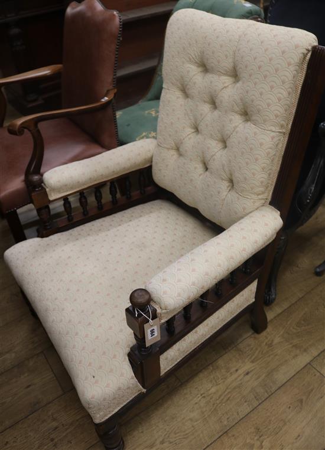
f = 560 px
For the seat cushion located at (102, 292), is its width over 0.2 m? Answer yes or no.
yes

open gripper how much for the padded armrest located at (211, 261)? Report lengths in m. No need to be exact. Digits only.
0.1

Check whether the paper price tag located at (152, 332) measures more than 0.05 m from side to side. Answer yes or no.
no

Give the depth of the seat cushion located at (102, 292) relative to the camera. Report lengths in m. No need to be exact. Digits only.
1.4

